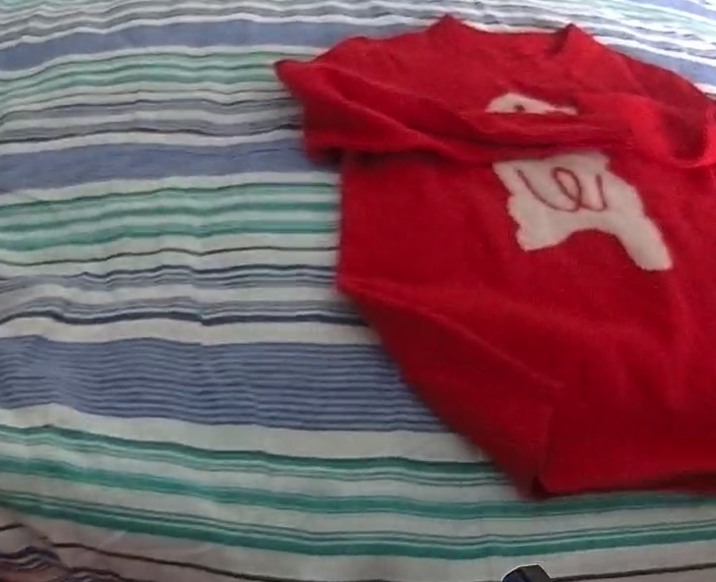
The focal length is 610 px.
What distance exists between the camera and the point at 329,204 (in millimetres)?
409

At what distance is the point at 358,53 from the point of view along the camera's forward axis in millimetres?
510

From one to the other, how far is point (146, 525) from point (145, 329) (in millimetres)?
125

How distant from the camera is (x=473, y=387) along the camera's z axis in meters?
0.297

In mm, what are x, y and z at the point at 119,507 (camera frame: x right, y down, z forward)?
(-110, 100, 251)

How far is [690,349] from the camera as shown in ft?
1.046

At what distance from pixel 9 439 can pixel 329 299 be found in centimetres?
19.6

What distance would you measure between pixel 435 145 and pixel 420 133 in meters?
0.015

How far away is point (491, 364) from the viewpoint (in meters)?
0.309

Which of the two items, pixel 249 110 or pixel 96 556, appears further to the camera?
pixel 249 110

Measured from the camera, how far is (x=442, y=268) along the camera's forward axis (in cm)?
37.1

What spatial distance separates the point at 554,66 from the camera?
0.544 metres

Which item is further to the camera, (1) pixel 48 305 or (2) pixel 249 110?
(2) pixel 249 110

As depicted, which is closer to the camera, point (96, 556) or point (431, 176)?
point (96, 556)

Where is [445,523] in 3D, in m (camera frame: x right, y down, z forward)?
(0.042, 0.104, 0.260)

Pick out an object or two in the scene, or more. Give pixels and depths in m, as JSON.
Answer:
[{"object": "striped bed", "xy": [53, 257], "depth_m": 0.374}, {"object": "small red T-shirt", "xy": [574, 247], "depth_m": 0.381}]

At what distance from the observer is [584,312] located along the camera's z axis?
0.345 meters

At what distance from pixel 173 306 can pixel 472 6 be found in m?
0.504
